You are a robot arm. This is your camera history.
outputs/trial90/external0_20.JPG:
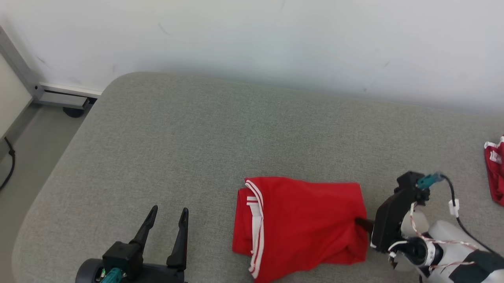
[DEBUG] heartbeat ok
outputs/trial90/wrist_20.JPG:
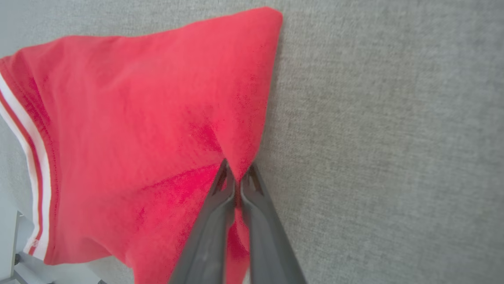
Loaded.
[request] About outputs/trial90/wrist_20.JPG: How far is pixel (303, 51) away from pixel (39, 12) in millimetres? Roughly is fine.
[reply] 299 mm.
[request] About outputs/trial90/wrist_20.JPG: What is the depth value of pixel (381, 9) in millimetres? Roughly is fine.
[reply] 89 mm.
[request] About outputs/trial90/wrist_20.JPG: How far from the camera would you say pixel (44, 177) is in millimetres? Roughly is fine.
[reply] 164 mm.
